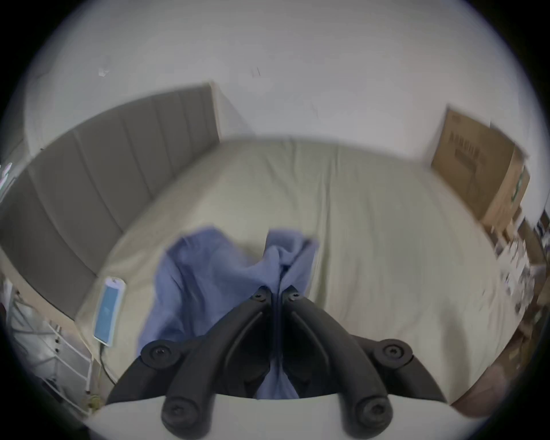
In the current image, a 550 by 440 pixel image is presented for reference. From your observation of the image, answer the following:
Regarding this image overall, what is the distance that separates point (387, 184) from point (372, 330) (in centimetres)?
55.7

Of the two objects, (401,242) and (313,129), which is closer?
(401,242)

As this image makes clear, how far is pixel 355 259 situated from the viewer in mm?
312

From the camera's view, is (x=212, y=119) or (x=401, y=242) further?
(x=212, y=119)

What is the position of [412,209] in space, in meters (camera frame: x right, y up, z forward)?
(0.479, 0.038, 0.435)

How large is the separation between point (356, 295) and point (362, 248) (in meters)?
0.114

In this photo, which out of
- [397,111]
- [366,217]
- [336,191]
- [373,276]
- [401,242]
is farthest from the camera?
[397,111]

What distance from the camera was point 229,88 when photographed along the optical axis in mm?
723

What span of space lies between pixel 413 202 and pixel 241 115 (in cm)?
98.9

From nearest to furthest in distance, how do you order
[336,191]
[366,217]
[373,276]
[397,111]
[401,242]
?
[373,276], [401,242], [366,217], [336,191], [397,111]

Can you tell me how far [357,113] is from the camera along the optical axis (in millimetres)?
718

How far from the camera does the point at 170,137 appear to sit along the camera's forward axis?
47.8 cm

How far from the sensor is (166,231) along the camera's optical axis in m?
0.373

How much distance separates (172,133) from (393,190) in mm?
872

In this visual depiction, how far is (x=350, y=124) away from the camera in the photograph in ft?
2.521

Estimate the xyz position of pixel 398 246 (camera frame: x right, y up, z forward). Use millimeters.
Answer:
(306, -65, 329)

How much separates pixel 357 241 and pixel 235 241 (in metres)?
0.280

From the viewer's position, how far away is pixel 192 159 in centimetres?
64.4

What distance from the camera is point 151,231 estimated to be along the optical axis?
37.0 cm

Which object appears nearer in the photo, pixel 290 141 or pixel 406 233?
pixel 406 233

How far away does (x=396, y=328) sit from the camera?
0.644ft

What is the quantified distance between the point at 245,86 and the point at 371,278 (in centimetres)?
104.6

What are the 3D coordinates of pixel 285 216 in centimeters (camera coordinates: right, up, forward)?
(2.5, 1.0, 40.7)
